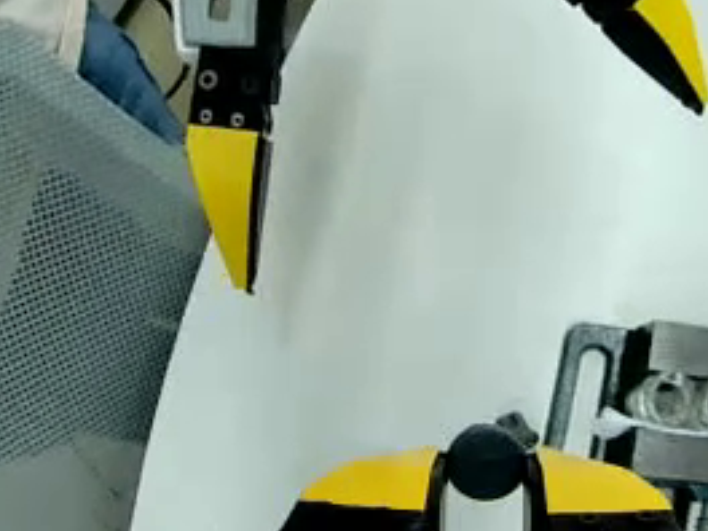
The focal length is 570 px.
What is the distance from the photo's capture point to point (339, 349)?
261 mm

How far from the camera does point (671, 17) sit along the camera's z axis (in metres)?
0.144

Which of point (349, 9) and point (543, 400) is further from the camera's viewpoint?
point (349, 9)

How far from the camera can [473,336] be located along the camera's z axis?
248 mm

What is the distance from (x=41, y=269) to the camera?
0.257 metres

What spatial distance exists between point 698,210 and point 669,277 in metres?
0.040

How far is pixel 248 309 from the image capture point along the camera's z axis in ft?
0.912

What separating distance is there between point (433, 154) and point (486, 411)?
0.424 feet

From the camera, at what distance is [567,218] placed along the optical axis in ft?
0.830

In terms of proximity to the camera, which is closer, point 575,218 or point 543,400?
point 543,400

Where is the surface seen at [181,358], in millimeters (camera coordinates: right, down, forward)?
(-89, 49, 279)

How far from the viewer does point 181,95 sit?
128.4 centimetres

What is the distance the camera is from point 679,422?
170 millimetres

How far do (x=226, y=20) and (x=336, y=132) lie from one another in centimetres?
15.7

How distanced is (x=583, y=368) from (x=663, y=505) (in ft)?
0.525

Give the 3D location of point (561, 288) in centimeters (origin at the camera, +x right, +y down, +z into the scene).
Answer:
(9.3, 1.2, 24.4)

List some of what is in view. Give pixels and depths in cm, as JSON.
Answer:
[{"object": "held stopper", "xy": [492, 457], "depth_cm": 12.1}]

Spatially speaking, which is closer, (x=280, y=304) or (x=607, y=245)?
(x=607, y=245)
